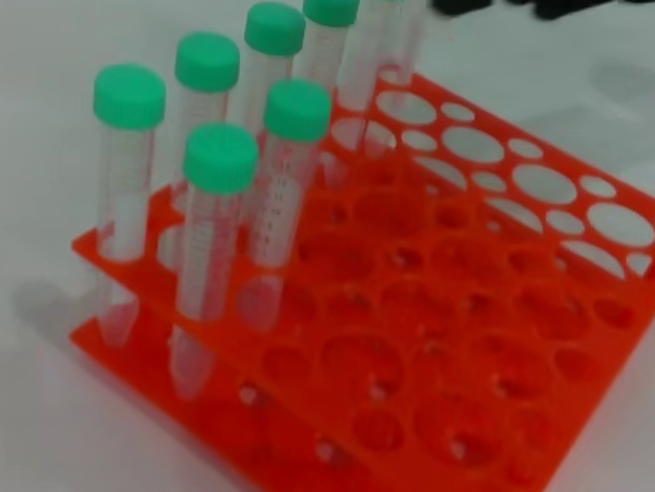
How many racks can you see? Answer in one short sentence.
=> I can see one rack.
Give me the range from the camera to the spot at (412,269).
=> About 0.341 m
What's the range from the camera to the orange test tube rack at pixel (495,324)?
=> About 0.319 m
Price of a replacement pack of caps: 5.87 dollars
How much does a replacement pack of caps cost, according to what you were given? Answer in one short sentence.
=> A replacement pack of caps costs 5.87 dollars.
How far does the spot at (99,371) lie from the point of view of this shot?
=> About 0.324 m
Tell me how far into the scene the spot at (218,60) sits, measured from the camera.
=> About 0.270 m
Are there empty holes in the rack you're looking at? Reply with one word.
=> Yes
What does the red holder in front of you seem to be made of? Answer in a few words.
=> Smooth, hard plastic.
